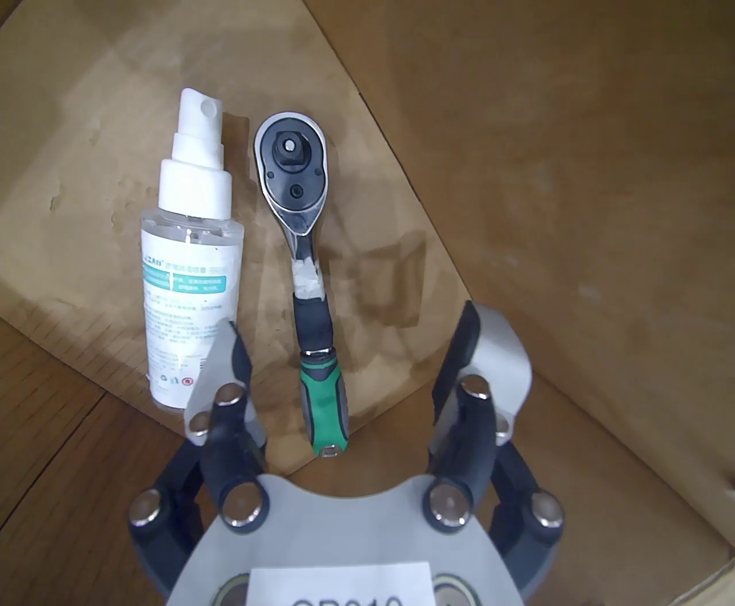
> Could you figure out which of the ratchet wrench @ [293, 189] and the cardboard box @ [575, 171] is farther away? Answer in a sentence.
Between the cardboard box @ [575, 171] and the ratchet wrench @ [293, 189], the one that lies farther from the camera is the ratchet wrench.
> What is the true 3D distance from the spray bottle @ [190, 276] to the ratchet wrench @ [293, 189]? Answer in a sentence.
Measured point to point, the spray bottle @ [190, 276] and the ratchet wrench @ [293, 189] are 5.7 cm apart.
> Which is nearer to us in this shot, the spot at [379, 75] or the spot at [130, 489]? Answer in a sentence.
Between the spot at [379, 75] and the spot at [130, 489], the one that comes first in depth is the spot at [379, 75].
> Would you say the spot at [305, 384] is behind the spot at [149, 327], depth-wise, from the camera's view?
yes
